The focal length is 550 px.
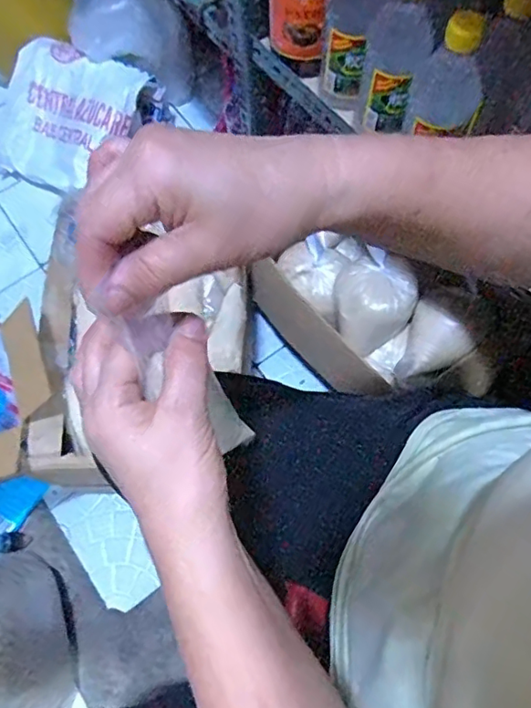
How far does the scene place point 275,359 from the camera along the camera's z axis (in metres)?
0.94

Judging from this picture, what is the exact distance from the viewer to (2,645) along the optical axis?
2.092 feet

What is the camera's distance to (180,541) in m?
0.27

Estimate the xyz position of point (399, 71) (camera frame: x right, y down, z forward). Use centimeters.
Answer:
(13.0, -27.3, 53.8)

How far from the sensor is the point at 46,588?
0.79m

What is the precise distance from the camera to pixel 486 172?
0.28 meters

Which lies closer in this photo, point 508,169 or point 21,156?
point 508,169

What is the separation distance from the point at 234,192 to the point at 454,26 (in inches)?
12.94

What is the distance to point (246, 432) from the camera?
415 mm

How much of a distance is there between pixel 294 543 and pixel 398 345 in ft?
1.23

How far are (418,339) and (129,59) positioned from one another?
73.3 cm

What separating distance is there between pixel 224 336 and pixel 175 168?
516 millimetres

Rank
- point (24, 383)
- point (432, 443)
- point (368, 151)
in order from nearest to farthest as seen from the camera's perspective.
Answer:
point (368, 151) < point (432, 443) < point (24, 383)

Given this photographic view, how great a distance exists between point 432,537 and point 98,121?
0.94 meters

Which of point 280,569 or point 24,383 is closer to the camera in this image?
point 280,569

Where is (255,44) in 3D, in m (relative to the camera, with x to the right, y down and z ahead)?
(-0.011, -0.368, 0.664)

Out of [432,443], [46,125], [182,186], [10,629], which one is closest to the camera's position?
[182,186]

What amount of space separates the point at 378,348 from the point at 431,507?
1.394 ft

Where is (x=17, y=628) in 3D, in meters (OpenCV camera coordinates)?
(-0.304, 0.338, 0.671)

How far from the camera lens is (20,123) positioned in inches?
42.27

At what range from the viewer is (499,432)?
0.41 m

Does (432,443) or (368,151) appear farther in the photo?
(432,443)

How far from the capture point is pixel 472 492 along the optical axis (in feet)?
1.19
